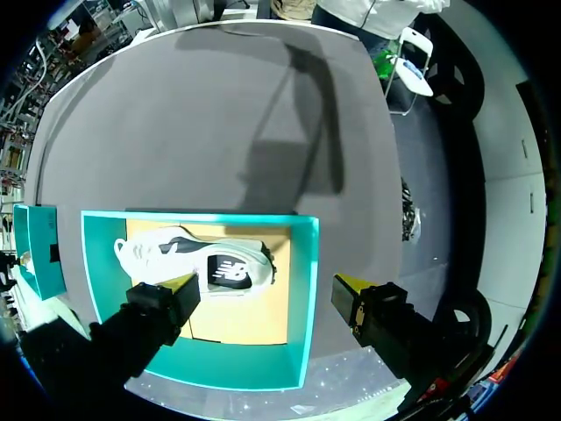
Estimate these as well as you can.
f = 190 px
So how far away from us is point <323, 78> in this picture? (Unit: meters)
0.370 meters.
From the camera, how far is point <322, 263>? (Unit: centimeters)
I'd estimate 35.4 centimeters.
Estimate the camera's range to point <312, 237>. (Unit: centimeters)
21.4 centimeters.
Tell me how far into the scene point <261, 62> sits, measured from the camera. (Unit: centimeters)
Point <261, 62> sits about 35.6 centimeters away.
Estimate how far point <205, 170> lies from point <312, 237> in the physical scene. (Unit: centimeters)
Estimated: 24.3 centimeters.
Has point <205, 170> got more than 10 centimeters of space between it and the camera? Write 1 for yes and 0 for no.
1
